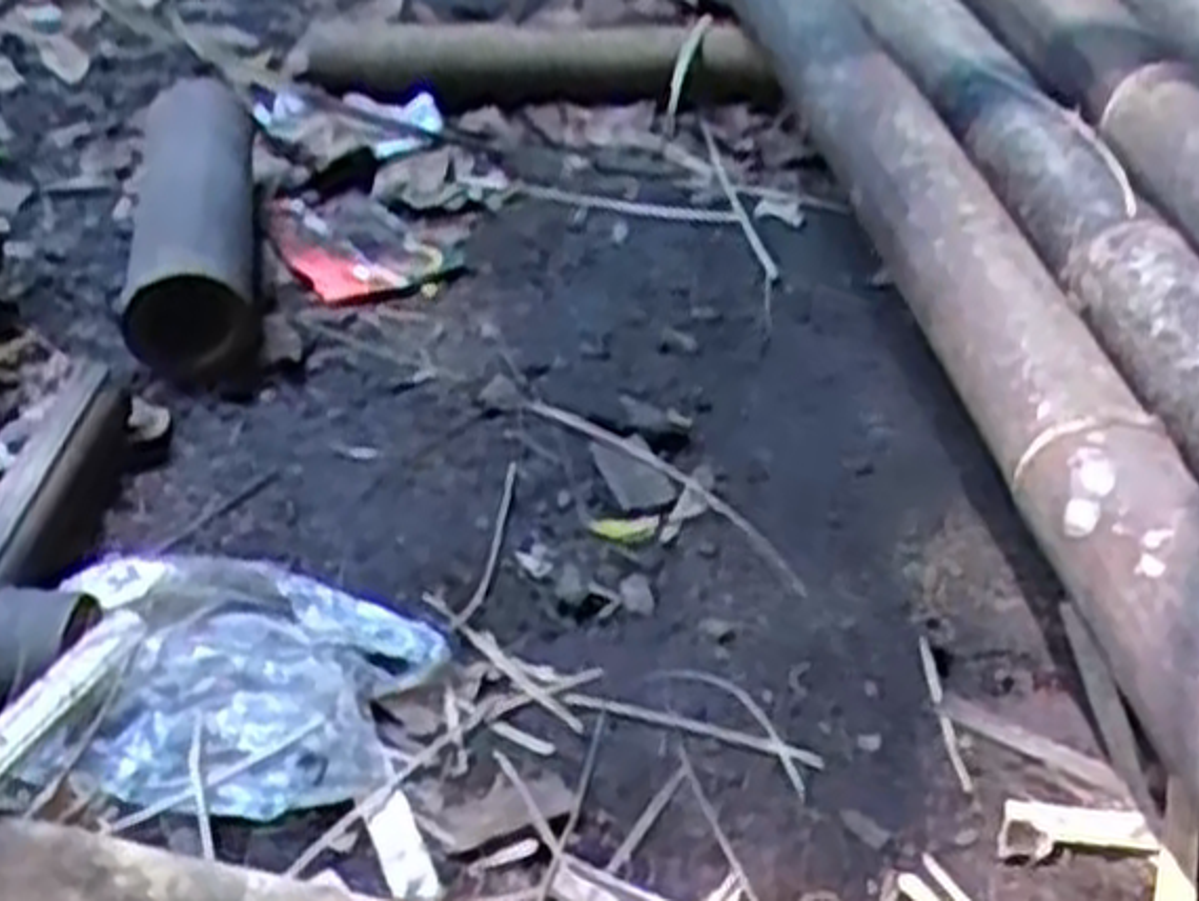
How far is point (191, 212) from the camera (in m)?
1.162
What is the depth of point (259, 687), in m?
0.866
